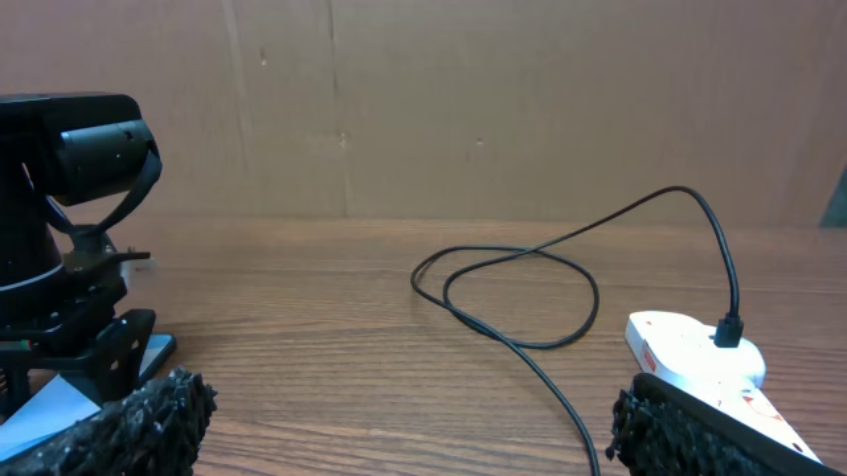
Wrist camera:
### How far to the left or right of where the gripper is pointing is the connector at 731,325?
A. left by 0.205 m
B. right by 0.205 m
B

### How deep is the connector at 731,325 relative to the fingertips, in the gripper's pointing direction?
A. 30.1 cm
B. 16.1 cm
B

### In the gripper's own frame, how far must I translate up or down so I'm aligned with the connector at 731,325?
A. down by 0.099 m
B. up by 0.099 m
A

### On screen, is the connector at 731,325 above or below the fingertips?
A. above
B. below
A

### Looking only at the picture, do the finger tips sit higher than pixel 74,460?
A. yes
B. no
A

